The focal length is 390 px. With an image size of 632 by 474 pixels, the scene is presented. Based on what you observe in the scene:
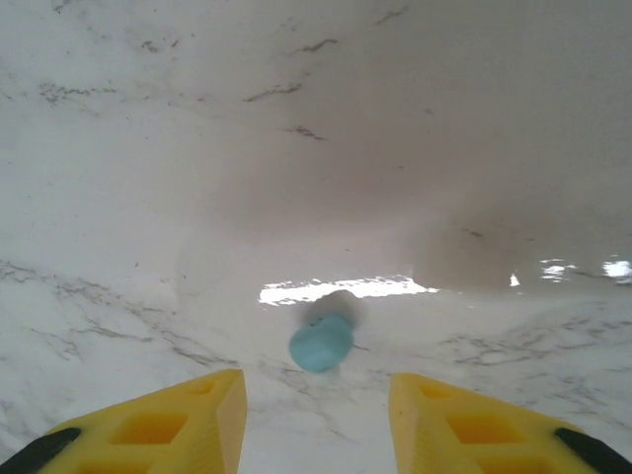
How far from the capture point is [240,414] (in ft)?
0.29

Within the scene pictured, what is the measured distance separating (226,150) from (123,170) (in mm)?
41

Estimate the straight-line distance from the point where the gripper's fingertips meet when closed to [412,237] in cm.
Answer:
4.7

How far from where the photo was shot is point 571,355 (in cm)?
10.8

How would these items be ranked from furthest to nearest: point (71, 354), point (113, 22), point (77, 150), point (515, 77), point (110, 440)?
point (71, 354) → point (77, 150) → point (113, 22) → point (515, 77) → point (110, 440)

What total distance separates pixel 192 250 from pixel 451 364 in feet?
0.31

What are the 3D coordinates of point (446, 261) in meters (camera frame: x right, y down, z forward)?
(0.036, 0.006, 0.108)

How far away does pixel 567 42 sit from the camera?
80 millimetres

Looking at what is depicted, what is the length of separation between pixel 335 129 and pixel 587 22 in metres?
0.06

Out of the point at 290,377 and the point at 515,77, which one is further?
the point at 290,377

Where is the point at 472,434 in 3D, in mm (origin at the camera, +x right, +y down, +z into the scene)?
(28, 35, 70)

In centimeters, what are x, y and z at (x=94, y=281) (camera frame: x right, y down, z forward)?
(-9.1, 1.7, 15.9)

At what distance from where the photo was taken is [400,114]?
9.5cm

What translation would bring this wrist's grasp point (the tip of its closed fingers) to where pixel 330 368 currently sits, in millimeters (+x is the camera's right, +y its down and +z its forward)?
(5, 10, 45)

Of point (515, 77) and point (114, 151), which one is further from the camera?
point (114, 151)

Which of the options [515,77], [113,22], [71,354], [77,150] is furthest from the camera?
[71,354]

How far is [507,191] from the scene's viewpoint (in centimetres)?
9.5

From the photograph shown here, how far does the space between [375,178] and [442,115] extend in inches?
0.89

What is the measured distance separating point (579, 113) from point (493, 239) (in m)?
0.03

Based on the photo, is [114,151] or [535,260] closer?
[535,260]

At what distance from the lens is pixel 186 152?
0.390ft

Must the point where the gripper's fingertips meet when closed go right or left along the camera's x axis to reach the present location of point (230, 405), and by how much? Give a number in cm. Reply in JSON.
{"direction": "left", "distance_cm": 1.8}

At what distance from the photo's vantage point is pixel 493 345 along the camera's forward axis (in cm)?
11.4

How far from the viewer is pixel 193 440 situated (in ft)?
0.20

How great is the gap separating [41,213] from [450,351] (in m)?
0.16

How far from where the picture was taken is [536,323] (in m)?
0.11

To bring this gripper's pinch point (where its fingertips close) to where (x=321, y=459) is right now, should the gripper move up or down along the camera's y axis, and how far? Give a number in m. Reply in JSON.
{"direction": "down", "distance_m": 0.056}
